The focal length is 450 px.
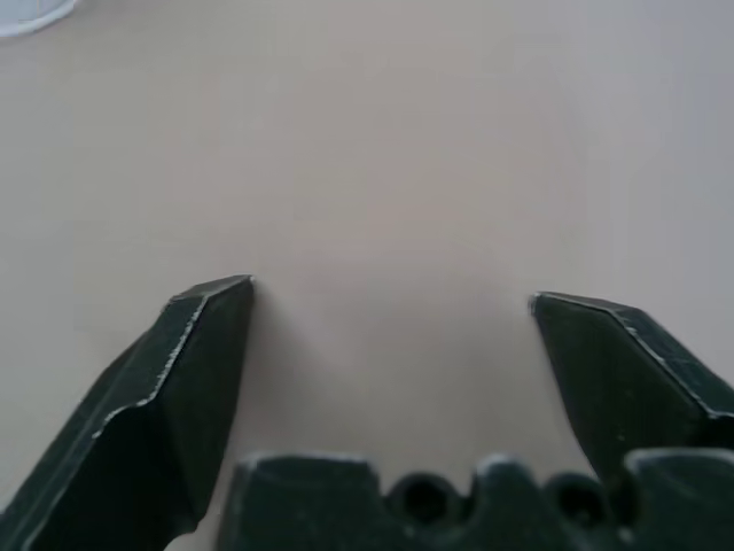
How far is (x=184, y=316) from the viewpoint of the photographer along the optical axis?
0.070 metres

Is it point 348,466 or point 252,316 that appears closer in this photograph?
point 348,466

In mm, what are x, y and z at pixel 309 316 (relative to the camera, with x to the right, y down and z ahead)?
(-12, 9, 104)

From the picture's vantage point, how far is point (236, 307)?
0.276 ft

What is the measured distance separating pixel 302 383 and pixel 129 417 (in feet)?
0.143

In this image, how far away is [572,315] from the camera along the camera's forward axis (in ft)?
0.271

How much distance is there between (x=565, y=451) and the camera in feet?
0.285

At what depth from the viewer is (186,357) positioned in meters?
0.064

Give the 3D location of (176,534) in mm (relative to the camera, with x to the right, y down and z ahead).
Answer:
(-27, 38, 66)

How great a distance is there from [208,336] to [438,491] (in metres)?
0.041

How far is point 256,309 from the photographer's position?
0.104 meters

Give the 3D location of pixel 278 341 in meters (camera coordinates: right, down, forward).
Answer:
(-0.018, 0.015, 0.101)

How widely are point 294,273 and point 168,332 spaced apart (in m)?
0.044

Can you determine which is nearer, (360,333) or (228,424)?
(228,424)

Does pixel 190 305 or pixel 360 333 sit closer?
pixel 190 305

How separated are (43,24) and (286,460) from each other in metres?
0.180

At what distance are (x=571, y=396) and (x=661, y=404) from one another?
0.021 m

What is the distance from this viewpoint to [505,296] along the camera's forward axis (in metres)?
0.105

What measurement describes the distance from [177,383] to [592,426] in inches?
2.66

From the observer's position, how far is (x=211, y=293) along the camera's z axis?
0.077 metres

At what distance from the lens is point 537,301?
9.3 cm
